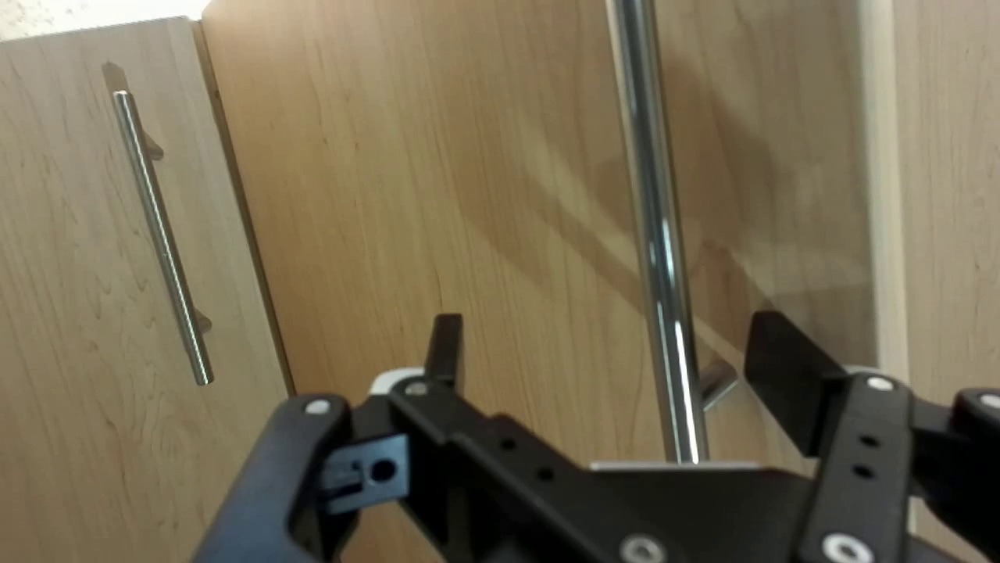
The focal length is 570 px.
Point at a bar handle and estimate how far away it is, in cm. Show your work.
Position in the image: (165, 235)
Endpoints: (117, 66), (210, 382)
Size in the image = √((210 − 117)² + (382 − 66)²) = 329 px
Actual size ≈ 22.7 cm
Distance from the camera = focal length × actual size / size in the image = 570 × 22.7 / 329 = 39.3 cm
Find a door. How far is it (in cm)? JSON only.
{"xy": [374, 196], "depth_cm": 43.3}
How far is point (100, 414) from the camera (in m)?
0.428
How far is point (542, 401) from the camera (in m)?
0.456
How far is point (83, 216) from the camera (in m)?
0.405
